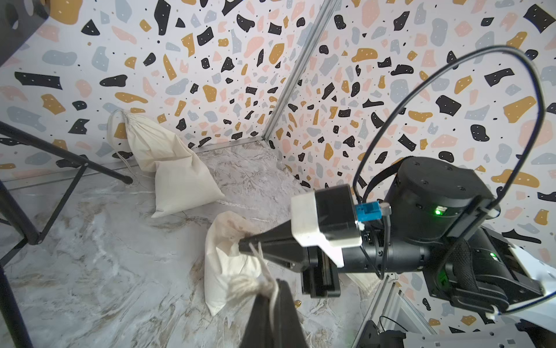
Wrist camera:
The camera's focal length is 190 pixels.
**For pixel (499, 37) and pixel (413, 34), which is farther from the camera?**
pixel (413, 34)

**how much behind pixel (199, 211) is pixel (259, 70)
Use cm. Leave out the unit.**
9.6

**How far are pixel (401, 147) and pixel (79, 110) from each other? Use cm. Leave out the unit.**
83.4

**depth from camera for pixel (222, 183)
Use cm. Leave out the unit.**
63.8

**what is distance between pixel (199, 211) and pixel (499, 37)
Use cm. Leave out the unit.**
82.5

**In this picture, how far from the camera is pixel (401, 147)? Use cm. Leave out the unit.**
61.2

**I'd like the distance from the camera to pixel (79, 110). Use cm. Leave out the unit.**
40.4

